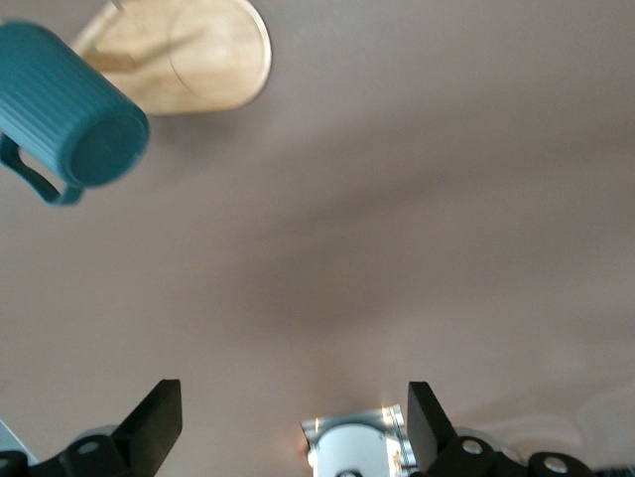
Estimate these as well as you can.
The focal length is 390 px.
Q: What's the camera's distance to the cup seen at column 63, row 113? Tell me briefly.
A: Roughly 9.7 in.
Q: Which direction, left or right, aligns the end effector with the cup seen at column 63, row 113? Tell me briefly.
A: Left.
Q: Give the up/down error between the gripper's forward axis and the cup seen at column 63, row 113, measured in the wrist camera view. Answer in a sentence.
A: It's 5.4 in up.
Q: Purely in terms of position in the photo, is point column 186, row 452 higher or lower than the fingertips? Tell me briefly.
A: In the photo, point column 186, row 452 appears lower than the fingertips.
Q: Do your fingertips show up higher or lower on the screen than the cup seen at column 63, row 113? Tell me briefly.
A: In the 2D image, the fingertips appear lower than the cup seen at column 63, row 113.
